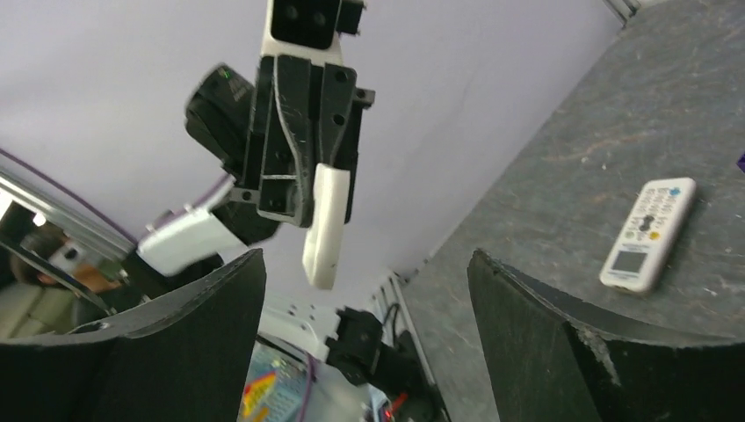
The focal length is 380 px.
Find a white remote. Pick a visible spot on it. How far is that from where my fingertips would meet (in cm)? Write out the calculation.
Where the fingertips would meet: at (366, 255), depth ≈ 15.0 cm
White remote: at (637, 258), depth ≈ 36.7 cm
Forward = object depth - fingertip depth = 36.7 - 15.0 = 21.7 cm
Right of the fingertips ≈ 26.2 cm
Down from the fingertips ≈ 2.9 cm
Total distance = √(forward² + right² + down²) = √(21.7² + 26.2² + 2.9²) = 34.1 cm
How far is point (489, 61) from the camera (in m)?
0.766
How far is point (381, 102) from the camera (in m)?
0.767
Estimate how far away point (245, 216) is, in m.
0.364
